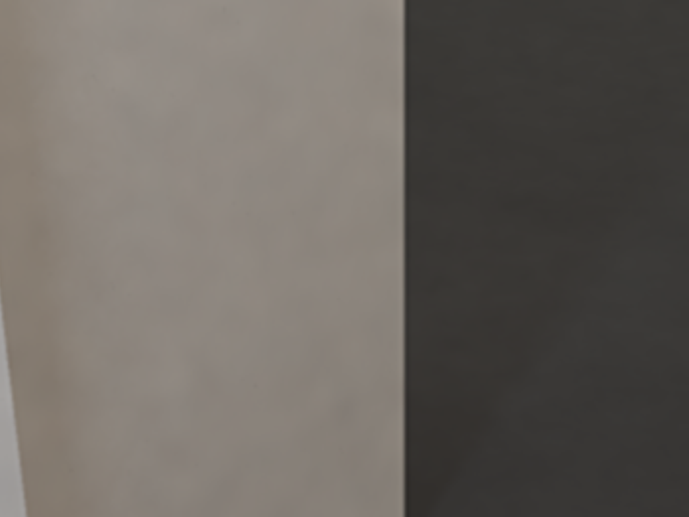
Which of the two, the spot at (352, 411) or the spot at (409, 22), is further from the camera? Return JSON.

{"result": "spot at (409, 22)"}

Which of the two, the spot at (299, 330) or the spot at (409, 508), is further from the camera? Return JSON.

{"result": "spot at (409, 508)"}

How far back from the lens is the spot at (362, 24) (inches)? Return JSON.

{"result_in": 25.2}

